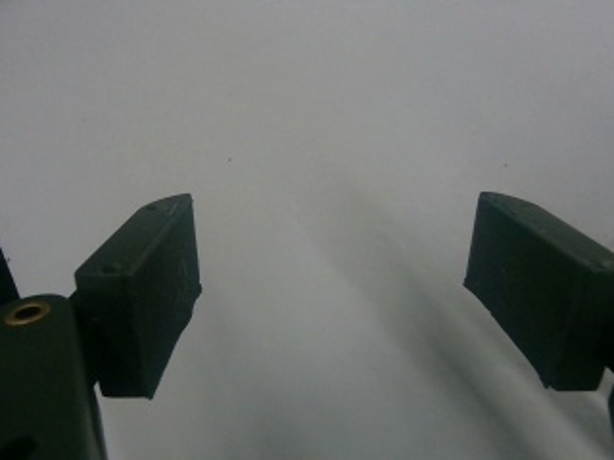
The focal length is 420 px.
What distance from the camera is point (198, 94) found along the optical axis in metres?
0.207

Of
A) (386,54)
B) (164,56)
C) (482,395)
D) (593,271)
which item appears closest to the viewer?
(593,271)

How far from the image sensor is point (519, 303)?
0.088 meters

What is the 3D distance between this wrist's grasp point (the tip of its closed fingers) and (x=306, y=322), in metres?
0.046

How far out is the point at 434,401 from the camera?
12.9 centimetres

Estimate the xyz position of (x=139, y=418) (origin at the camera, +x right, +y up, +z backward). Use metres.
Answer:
(-0.062, -0.069, -0.152)

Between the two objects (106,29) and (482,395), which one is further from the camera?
(106,29)

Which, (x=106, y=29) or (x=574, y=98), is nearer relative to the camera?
(x=574, y=98)

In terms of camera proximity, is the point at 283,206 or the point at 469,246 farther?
the point at 283,206

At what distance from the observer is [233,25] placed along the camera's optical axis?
0.219 metres

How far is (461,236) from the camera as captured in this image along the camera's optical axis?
146 millimetres

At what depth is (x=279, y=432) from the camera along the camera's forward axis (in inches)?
5.41

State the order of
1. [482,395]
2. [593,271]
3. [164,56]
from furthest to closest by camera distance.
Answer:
[164,56] → [482,395] → [593,271]

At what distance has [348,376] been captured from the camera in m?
0.138

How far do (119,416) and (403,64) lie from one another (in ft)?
0.598

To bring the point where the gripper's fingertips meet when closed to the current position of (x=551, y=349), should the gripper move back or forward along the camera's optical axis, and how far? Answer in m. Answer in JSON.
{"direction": "back", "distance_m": 0.034}

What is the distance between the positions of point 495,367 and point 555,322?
58 mm

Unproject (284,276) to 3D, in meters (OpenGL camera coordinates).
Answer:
(-0.008, -0.018, -0.158)

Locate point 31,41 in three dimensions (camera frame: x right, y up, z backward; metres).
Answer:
(-0.178, 0.122, -0.266)

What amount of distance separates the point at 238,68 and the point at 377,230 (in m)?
0.112

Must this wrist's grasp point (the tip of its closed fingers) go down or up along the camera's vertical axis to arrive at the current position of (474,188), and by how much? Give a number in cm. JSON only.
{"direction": "up", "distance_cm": 2.1}

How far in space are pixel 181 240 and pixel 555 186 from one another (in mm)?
126

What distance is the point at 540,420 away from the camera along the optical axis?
119 mm

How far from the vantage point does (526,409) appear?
0.398ft

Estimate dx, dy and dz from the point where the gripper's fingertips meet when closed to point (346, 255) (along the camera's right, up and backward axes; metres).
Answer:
(0.006, -0.003, -0.042)

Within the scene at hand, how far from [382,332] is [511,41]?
0.130 meters

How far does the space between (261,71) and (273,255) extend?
95 millimetres
